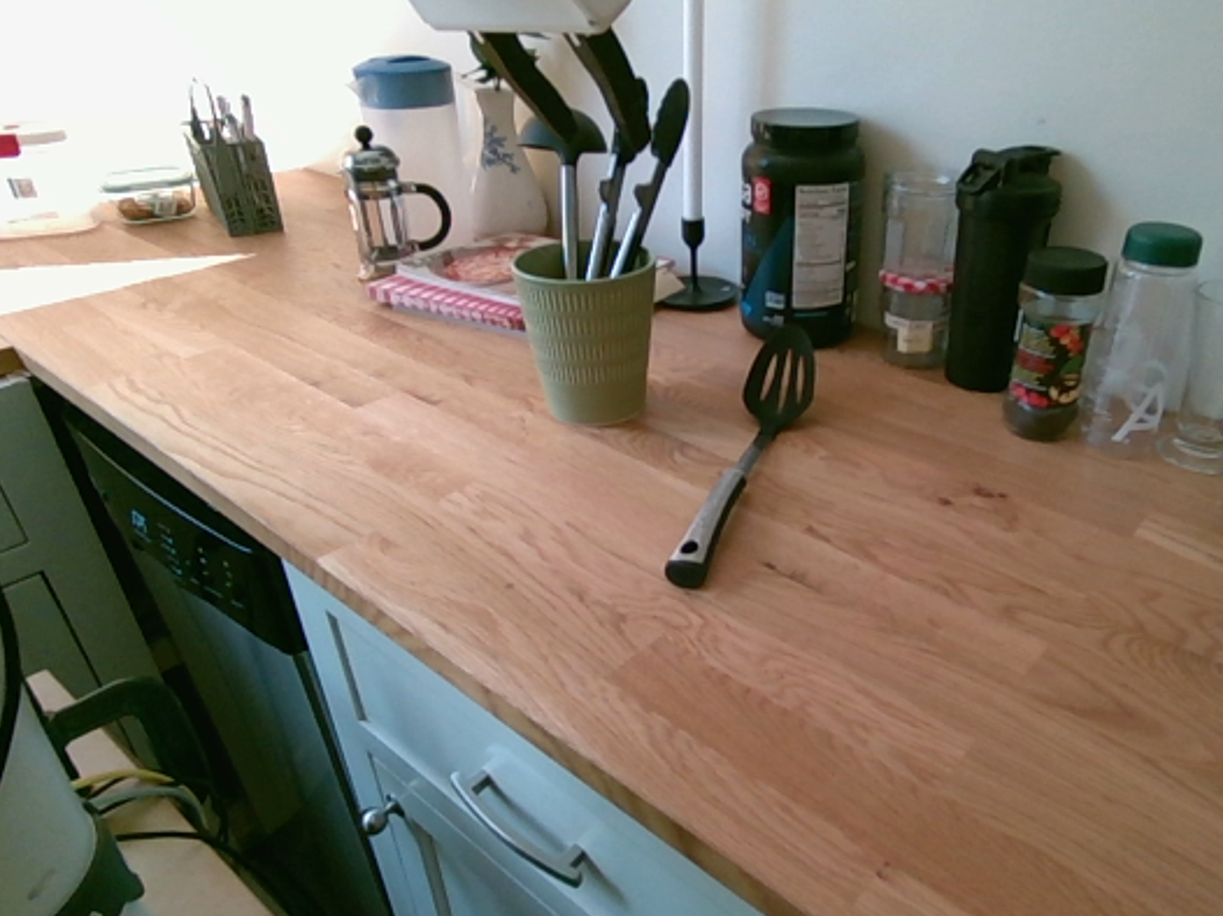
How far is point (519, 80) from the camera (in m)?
0.649
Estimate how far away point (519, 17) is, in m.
0.568
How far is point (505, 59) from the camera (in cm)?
63.6
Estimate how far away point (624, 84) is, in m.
0.607
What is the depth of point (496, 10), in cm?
57.7
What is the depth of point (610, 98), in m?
0.602
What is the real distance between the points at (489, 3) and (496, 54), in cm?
6.4
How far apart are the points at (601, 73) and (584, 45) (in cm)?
2.2
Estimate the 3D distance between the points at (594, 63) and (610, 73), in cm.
1.6
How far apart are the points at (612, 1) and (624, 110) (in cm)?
9.6
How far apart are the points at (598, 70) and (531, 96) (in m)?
0.096
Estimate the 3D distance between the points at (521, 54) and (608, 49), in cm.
9.2
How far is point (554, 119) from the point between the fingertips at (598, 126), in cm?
3.8
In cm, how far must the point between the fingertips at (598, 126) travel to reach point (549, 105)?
4.1
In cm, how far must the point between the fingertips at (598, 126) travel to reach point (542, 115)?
4.5
